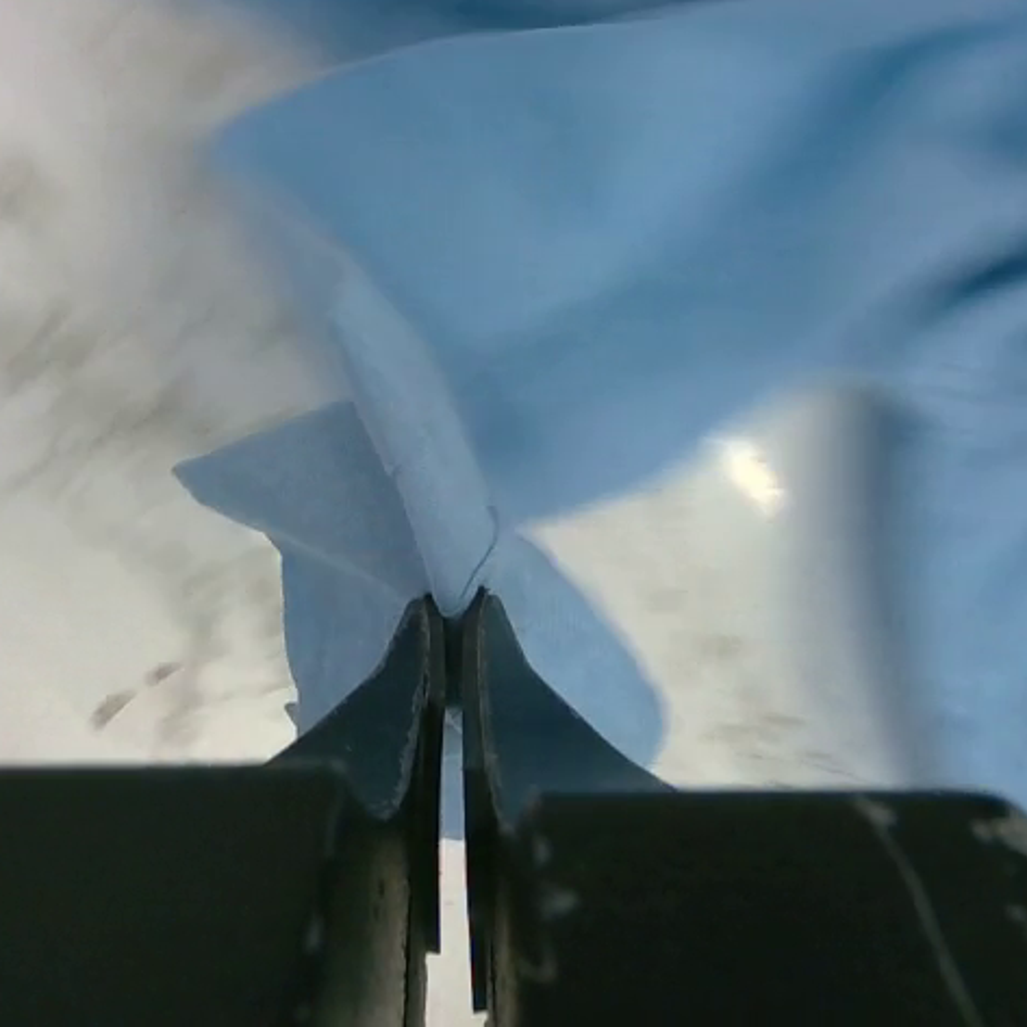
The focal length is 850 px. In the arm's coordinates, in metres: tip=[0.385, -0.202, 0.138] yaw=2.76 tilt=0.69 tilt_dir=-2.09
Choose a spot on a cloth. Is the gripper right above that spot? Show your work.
Cloth: at (563, 244)
Where the gripper would land: (416, 491)
Offset right in the image ≈ 0.043 m
Offset up in the image ≈ 0.075 m
Image right, in the arm's axes = (cos(yaw), sin(yaw)) = (cos(2.76), sin(2.76)) = (-0.928, 0.372)
Image up, in the arm's axes = (-sin(yaw), cos(yaw)) = (-0.372, -0.928)
Move = offset right × image right + offset up × image up = 0.043 × (-0.928, 0.372) + 0.075 × (-0.372, -0.928) = (-0.068, -0.054) m
Goal = tip + move = (0.385, -0.202) + (-0.068, -0.054) = (0.317, -0.256) m
Distance to move = √((-0.068)² + (-0.054)²) = 0.087 m
Lined up (within 0.02 m)? 0.087 ≥ 0.02, so no
